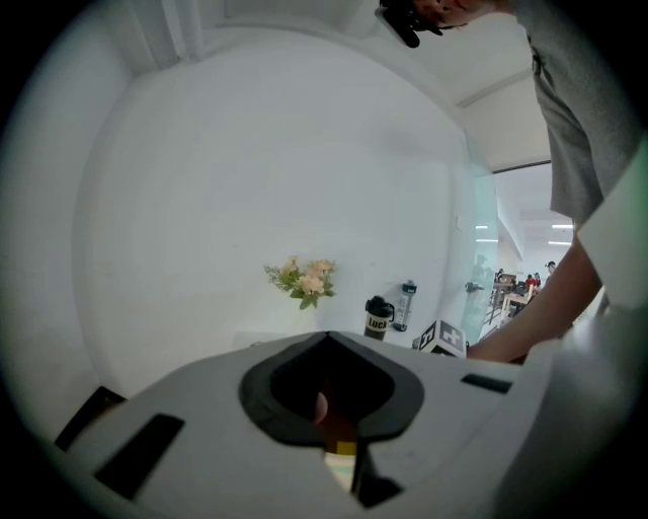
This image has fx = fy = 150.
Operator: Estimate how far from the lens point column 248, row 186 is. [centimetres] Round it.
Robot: Looks like 47 centimetres.
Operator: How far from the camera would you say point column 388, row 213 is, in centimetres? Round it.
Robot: The camera is 65 centimetres from point column 388, row 213.
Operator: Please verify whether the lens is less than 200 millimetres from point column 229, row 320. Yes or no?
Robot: No
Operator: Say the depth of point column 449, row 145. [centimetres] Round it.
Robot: It's roughly 79 centimetres from the lens.
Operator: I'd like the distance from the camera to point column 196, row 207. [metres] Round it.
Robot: Looks like 0.41 metres.
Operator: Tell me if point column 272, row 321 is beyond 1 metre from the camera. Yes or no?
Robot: No
